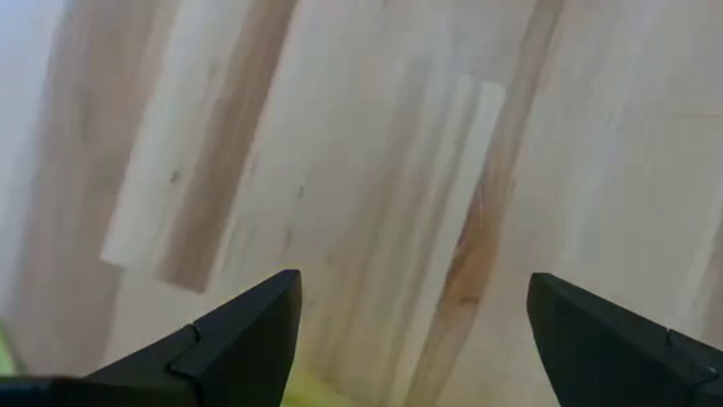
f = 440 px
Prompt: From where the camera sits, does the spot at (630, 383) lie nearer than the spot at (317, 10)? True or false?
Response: True.

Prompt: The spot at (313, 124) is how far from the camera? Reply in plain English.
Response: It's roughly 6.6 in from the lens.

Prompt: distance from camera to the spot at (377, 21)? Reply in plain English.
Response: Estimated at 6.6 in.

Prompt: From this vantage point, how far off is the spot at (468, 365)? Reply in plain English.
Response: Estimated at 6.4 in.

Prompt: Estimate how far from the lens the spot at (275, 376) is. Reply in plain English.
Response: Around 3.4 in.

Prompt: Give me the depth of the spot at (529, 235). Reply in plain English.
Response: Approximately 6.4 in.

